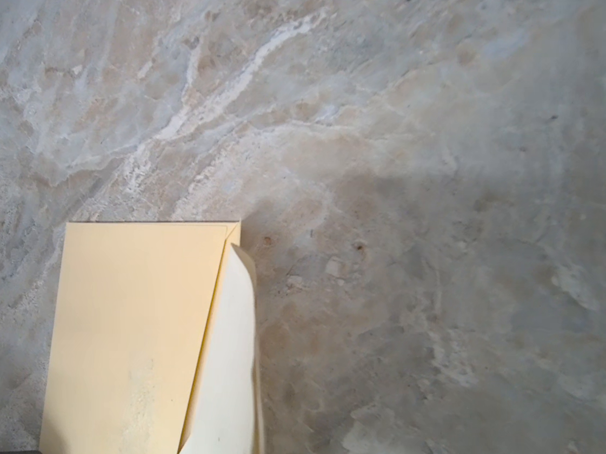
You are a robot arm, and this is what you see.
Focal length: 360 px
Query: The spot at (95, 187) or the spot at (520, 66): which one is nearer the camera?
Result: The spot at (520, 66)
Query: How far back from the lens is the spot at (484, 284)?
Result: 5.2 inches
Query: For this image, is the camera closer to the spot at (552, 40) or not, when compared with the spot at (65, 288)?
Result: Yes
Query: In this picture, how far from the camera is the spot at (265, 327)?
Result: 5.9 inches
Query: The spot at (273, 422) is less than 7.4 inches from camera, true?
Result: Yes
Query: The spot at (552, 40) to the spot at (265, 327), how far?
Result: 5.4 inches
